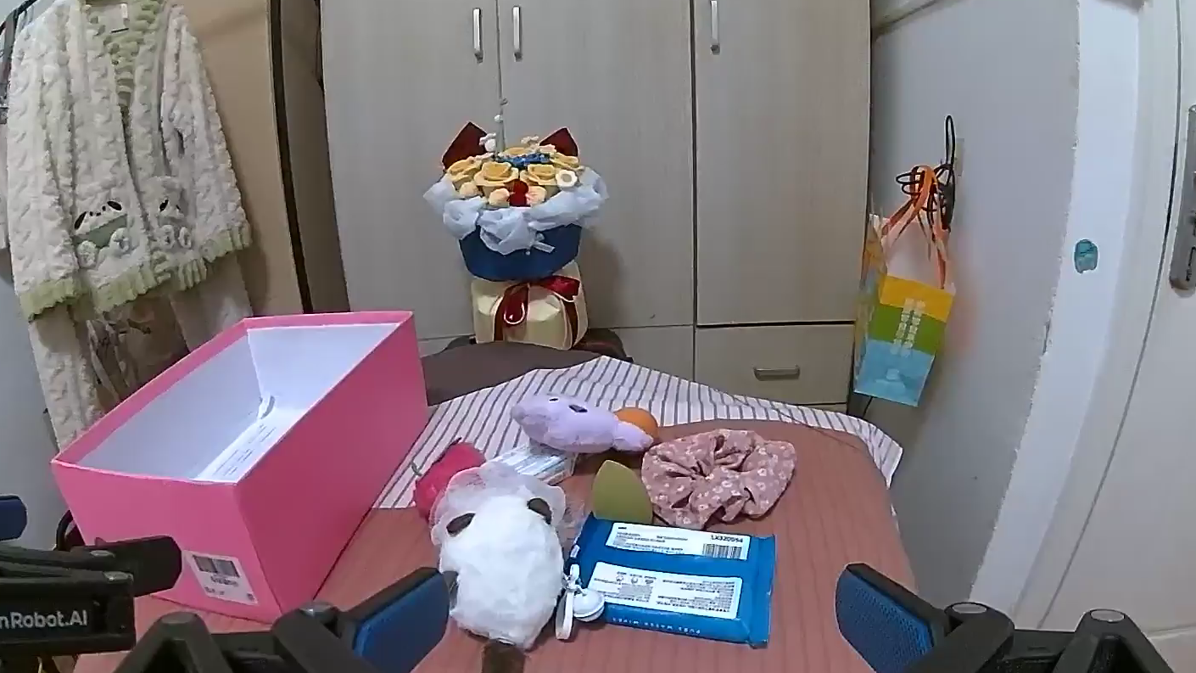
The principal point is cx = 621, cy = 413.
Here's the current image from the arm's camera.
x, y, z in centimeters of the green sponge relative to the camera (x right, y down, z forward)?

(-1.5, 4.3, 43.6)

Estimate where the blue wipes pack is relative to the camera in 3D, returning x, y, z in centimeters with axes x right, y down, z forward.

(2.4, 9.0, 37.9)

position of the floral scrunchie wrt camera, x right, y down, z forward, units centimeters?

(5.6, 3.0, 44.8)

